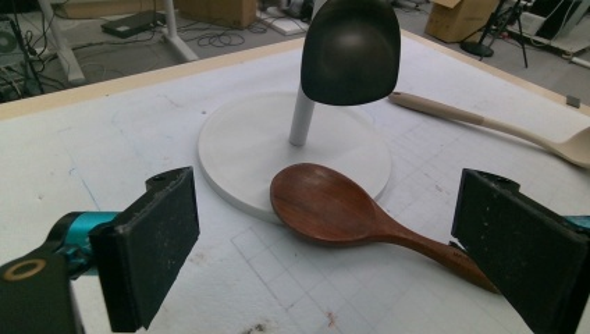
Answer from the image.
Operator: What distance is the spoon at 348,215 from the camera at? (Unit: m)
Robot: About 0.253 m.
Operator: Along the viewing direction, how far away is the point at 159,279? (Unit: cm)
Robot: About 7.4 cm.
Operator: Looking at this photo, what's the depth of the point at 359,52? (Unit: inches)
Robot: About 8.3 in.
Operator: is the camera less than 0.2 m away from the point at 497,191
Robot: Yes.
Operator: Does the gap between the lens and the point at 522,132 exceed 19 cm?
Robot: Yes.
